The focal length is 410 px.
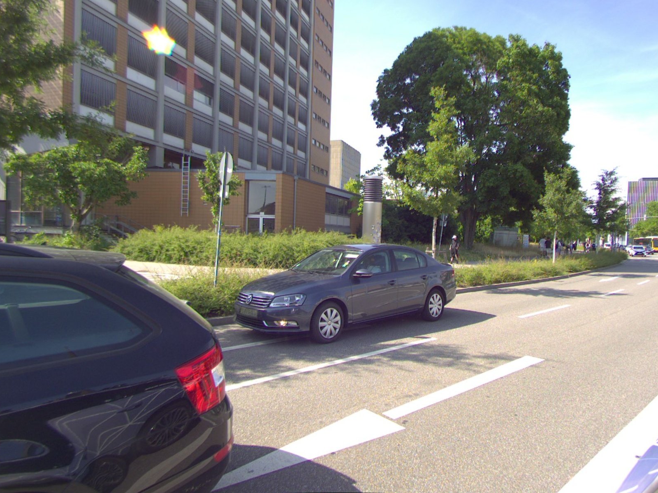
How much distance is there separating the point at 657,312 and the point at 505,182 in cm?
2113

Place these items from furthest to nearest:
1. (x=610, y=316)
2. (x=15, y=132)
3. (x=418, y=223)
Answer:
1. (x=418, y=223)
2. (x=610, y=316)
3. (x=15, y=132)

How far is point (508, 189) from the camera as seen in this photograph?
93.7 feet

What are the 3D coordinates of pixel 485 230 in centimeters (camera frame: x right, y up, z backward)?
(2626, 261, -6797)

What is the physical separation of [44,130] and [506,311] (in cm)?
902

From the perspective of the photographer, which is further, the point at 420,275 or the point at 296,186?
the point at 296,186

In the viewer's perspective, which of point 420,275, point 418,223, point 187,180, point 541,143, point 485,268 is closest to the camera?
point 420,275

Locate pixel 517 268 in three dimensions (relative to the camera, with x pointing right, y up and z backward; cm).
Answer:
(747, -84, -1605)

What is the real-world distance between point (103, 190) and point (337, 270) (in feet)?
65.6

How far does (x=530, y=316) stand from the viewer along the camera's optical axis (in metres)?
8.34

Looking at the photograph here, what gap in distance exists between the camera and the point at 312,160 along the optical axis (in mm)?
58133

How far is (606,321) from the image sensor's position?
7.82 meters

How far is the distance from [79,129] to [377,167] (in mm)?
19180

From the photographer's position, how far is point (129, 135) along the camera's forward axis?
6805 mm

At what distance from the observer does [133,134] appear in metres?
6.79

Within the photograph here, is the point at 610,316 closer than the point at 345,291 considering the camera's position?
No

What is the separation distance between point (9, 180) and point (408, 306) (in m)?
29.8

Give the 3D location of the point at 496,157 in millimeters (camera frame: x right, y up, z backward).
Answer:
(12768, 6545, -30628)

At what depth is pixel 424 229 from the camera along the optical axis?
143 feet

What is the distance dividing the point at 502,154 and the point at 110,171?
86.8 feet

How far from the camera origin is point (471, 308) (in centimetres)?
927

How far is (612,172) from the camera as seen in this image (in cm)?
2909
